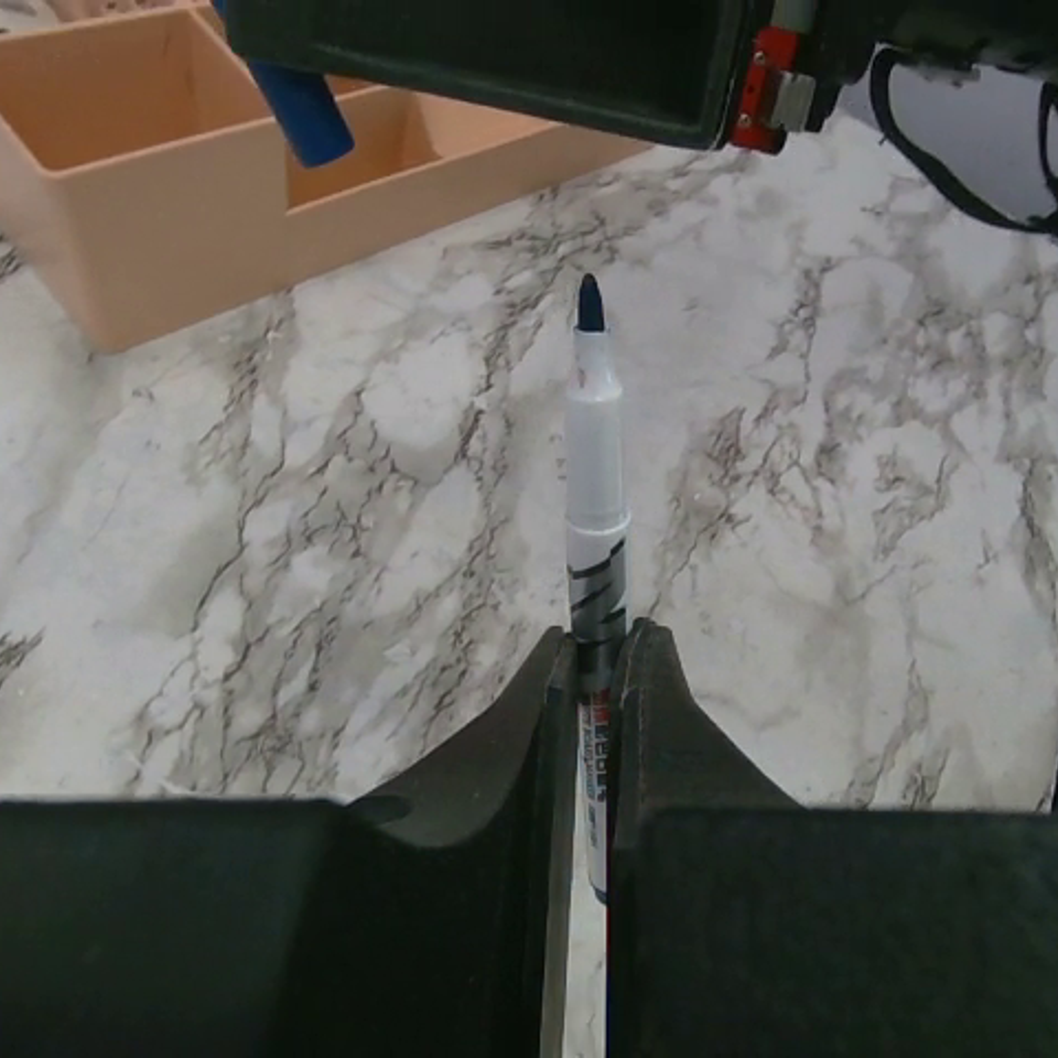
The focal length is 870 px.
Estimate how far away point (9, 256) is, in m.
0.343
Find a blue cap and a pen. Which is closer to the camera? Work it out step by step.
Blue cap: at (300, 100), depth ≈ 14.9 cm
Pen: at (600, 519), depth ≈ 12.4 cm
Compare the depths: 12.4 < 14.9
Closer: pen
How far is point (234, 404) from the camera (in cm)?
34.5
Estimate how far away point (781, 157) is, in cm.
54.4
